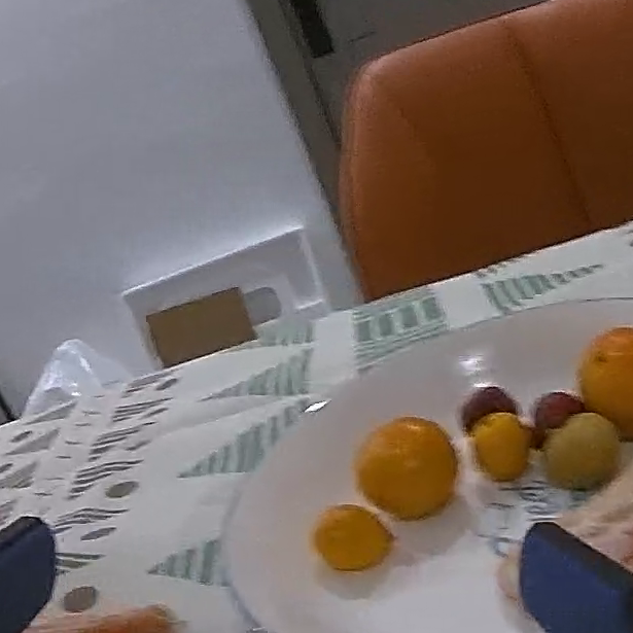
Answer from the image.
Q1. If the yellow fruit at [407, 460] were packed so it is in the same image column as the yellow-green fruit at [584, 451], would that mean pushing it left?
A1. no

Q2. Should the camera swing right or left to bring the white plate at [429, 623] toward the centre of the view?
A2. right

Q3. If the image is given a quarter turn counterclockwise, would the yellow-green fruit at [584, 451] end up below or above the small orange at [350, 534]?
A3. above

